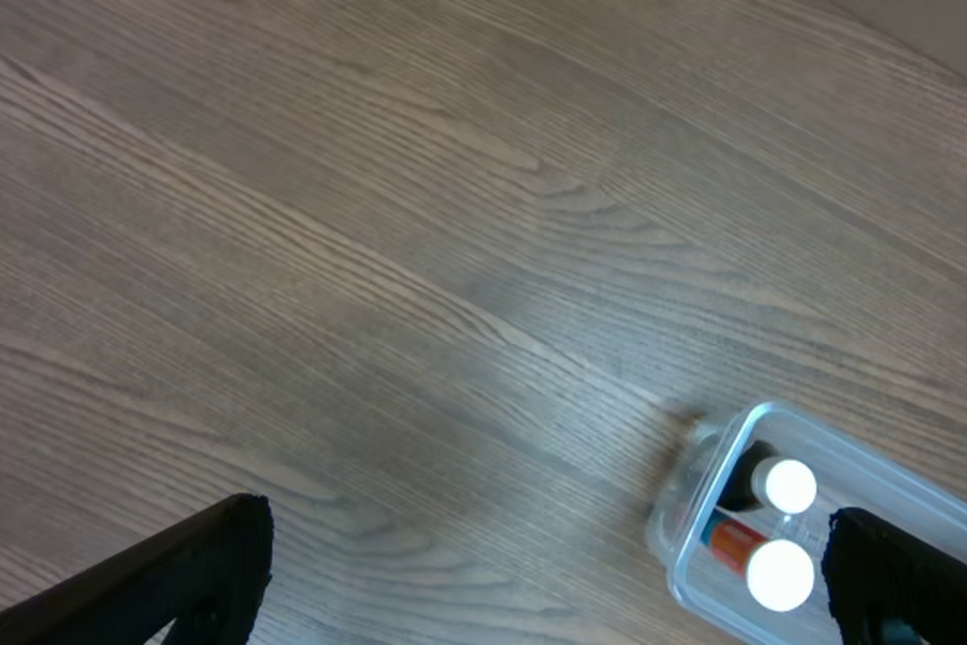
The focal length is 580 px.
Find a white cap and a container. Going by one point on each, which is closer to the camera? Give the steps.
White cap: pixel (781, 567), depth ≈ 29.3 cm
Container: pixel (864, 482), depth ≈ 44.3 cm
Compare the depths: 29.3 < 44.3
Closer: white cap
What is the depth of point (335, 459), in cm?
40.4
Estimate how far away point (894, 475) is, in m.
0.445
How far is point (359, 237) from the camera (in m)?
0.424
